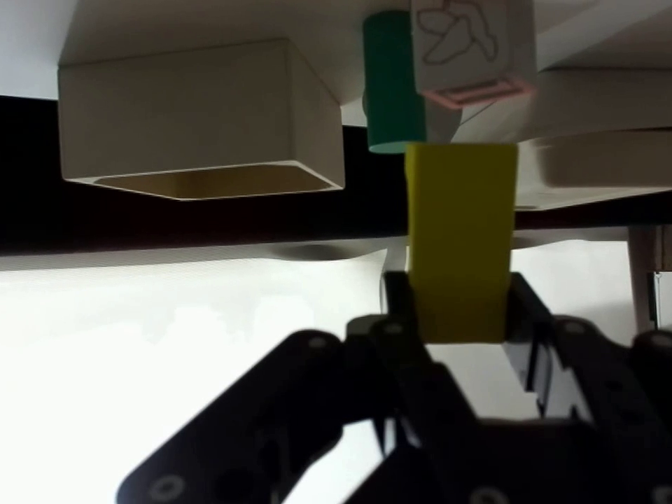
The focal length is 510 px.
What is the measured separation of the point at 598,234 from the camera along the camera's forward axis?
69.65 inches

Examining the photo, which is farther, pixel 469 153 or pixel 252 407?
pixel 469 153

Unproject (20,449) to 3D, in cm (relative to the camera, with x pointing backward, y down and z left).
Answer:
(-97.7, 36.5, 58.3)

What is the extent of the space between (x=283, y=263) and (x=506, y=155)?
3.590 feet

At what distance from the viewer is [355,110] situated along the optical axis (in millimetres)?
403

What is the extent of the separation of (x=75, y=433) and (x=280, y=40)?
3.295ft

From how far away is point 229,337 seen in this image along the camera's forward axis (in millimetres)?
1162

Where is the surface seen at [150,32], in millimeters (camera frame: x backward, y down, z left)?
(-251, -105, 89)

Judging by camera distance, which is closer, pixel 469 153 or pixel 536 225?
pixel 469 153

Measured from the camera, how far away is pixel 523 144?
323 millimetres

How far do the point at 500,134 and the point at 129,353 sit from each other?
929 mm

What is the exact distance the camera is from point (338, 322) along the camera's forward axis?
1309 mm

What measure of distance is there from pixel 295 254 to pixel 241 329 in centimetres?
21.1

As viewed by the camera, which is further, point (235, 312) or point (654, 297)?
point (654, 297)

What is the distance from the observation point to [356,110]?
0.403 meters

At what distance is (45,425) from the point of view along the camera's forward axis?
3.262 ft

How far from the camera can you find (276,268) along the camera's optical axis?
121.1 centimetres
